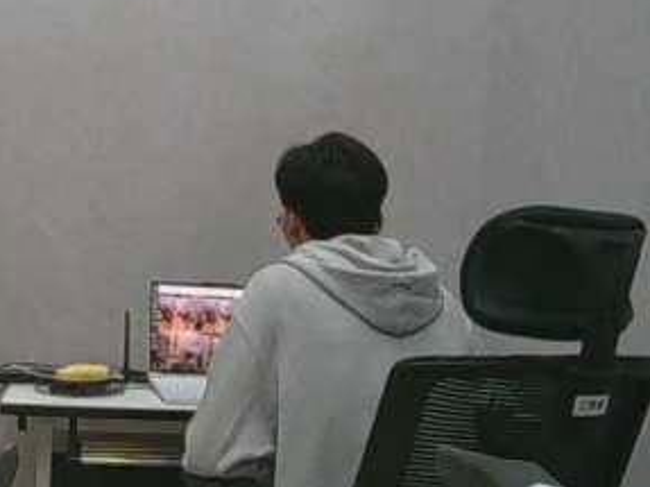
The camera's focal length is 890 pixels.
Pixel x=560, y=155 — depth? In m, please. 2.080 m
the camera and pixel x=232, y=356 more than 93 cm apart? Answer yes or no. yes
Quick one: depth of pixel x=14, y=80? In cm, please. 215.0 cm
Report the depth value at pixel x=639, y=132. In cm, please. 181.2 cm
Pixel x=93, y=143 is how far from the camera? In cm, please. 219.6 cm
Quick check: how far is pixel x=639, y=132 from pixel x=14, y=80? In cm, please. 142.2 cm
